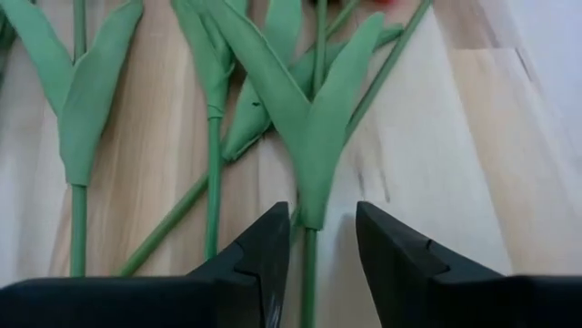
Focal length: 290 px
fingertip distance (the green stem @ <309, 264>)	18 millimeters
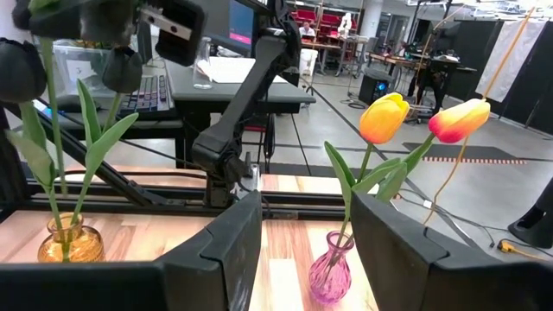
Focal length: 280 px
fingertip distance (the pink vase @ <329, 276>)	330 millimeters
